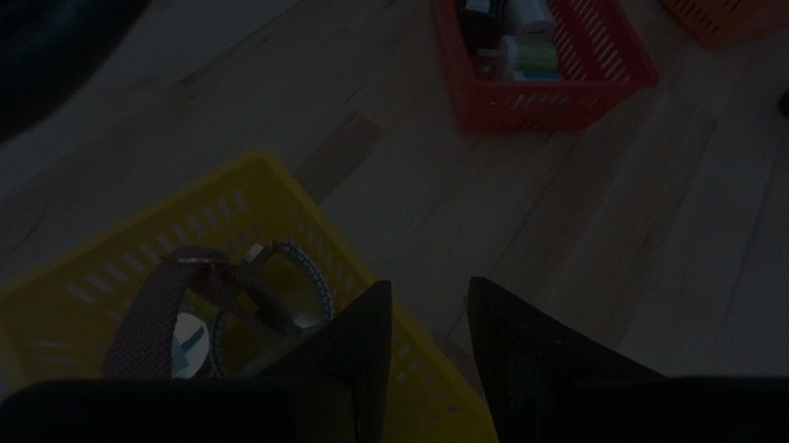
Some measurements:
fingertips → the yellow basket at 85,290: 5.6 inches
